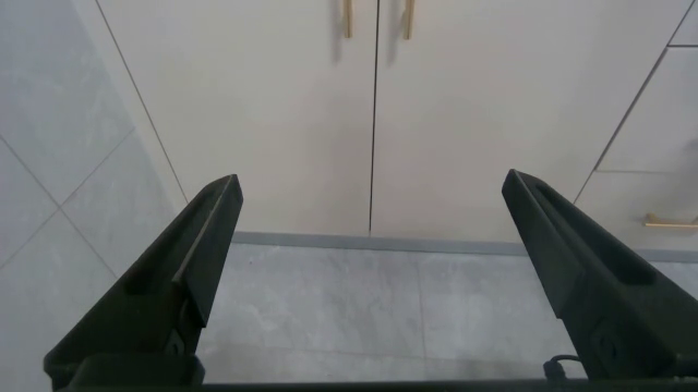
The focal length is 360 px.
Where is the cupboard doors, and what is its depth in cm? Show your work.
Position in the image: (273, 109)
Endpoints: (152, 117), (371, 117)
Apparent span = 371 − 152 = 219 px
True span ≈ 38.0 cm
Depth = focal length × true span ÷ apparent span = 360 × 38.0 ÷ 219 = 62.5 cm
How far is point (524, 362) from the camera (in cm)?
69.8
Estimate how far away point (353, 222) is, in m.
0.773
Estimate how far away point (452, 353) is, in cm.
71.6
